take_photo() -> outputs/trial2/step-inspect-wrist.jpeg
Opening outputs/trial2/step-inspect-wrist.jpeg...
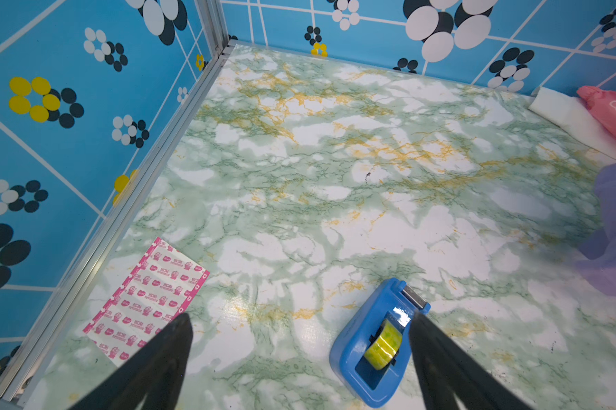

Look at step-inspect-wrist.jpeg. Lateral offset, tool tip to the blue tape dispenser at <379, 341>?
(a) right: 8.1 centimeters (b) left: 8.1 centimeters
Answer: (a)
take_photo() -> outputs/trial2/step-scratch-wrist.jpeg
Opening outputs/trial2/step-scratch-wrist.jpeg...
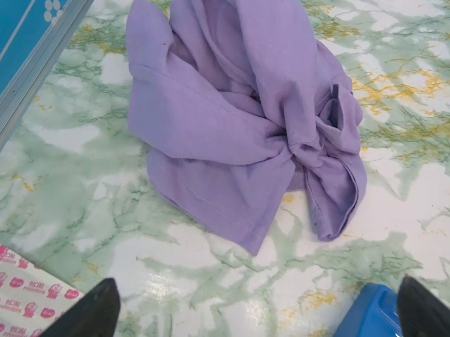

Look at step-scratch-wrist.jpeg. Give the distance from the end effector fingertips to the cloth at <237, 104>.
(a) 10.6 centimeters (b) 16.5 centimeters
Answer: (b)
